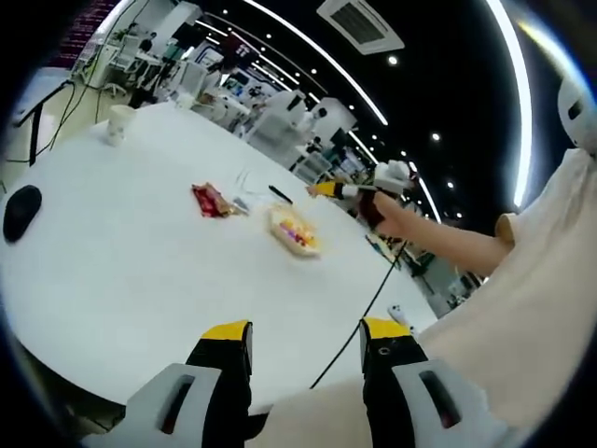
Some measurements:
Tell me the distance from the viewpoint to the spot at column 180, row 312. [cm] 20.5cm
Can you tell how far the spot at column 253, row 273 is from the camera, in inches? 14.3in
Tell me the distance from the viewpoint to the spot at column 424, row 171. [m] 4.440m
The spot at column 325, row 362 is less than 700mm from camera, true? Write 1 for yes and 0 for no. 1
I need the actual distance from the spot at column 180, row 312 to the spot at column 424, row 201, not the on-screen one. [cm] 597.4cm
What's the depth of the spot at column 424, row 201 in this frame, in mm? 4849mm
